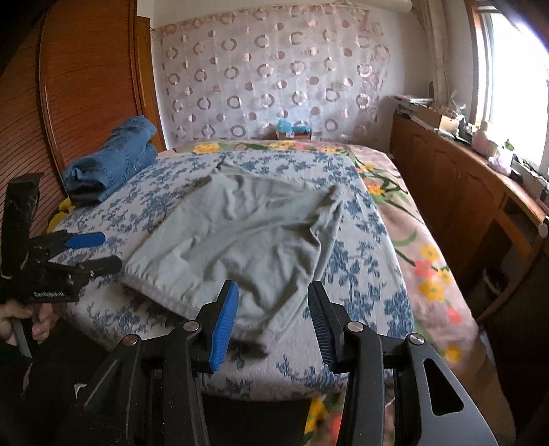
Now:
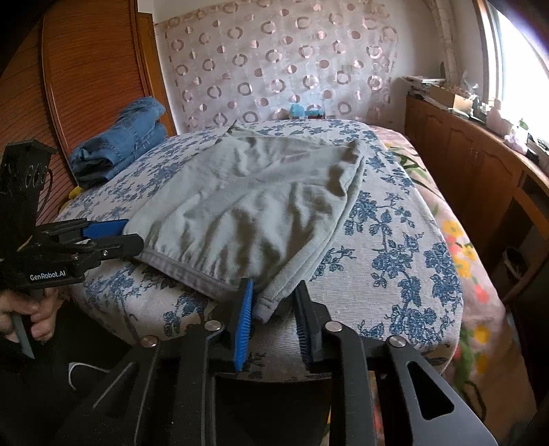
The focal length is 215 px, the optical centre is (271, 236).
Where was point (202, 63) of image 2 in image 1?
[195, 73]
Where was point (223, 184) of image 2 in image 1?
[214, 228]
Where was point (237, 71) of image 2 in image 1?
[228, 83]
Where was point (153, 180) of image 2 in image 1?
[146, 211]
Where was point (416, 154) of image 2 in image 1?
[399, 176]
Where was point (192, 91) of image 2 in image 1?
[182, 101]
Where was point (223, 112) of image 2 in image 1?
[211, 124]
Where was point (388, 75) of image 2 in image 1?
[377, 94]
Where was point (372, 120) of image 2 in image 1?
[357, 138]
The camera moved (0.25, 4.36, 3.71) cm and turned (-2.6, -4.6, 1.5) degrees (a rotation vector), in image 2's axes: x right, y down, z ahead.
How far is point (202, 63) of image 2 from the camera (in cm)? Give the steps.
Same point in image 1: (195, 73)
Lens distortion: too large to triangulate
Estimated depth ≈ 159.2 cm
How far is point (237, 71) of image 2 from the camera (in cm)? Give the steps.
Same point in image 1: (228, 83)
Lens distortion: too large to triangulate
Estimated depth ≈ 165.5 cm
